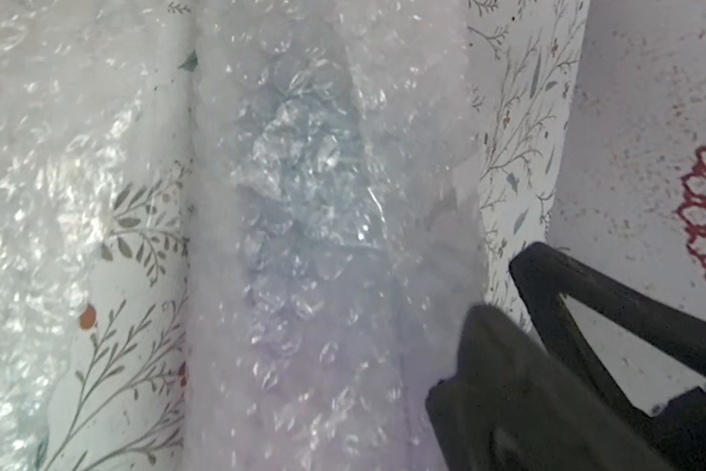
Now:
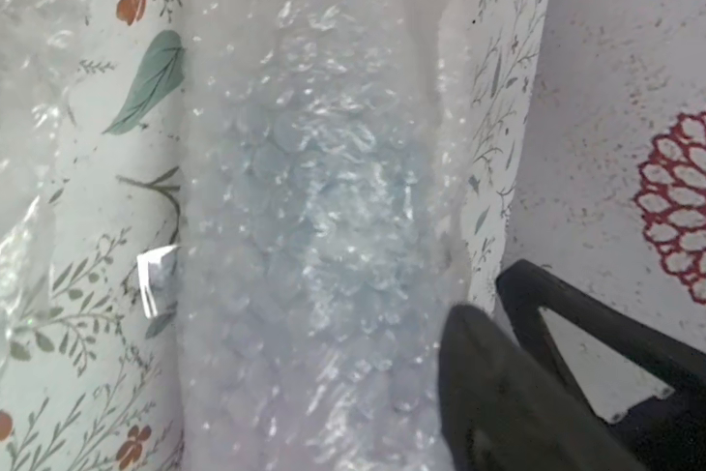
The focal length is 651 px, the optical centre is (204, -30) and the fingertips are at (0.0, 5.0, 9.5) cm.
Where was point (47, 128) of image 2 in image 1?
[137, 49]
